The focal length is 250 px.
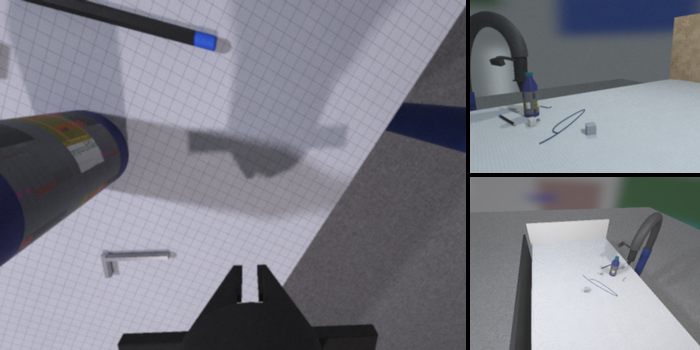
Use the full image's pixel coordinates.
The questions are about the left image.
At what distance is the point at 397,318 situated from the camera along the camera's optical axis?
1349 millimetres

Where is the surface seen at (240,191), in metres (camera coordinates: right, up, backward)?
(0.007, -0.014, -0.217)

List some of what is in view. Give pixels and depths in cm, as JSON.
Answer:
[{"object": "pencil", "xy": [132, 22], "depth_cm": 17.1}, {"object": "bottle", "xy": [22, 184], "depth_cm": 11.2}, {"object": "hex key", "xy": [129, 257], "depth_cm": 23.2}]

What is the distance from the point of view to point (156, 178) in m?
0.21

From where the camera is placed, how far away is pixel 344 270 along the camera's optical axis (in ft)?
4.09

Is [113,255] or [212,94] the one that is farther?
[113,255]

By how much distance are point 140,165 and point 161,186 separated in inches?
0.90

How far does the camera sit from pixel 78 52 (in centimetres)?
18.7

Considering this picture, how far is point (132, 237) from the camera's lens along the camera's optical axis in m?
0.23

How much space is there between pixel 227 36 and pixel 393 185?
46.59 inches

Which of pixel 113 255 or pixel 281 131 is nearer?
pixel 281 131

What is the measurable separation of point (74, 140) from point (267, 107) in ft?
0.41

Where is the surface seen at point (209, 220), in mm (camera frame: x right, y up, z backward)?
(-20, -40, -226)

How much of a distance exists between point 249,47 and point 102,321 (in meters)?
0.28

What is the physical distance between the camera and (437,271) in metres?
1.25

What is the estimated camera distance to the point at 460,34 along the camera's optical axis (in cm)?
89.5

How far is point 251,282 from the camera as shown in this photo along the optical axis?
24.7 cm
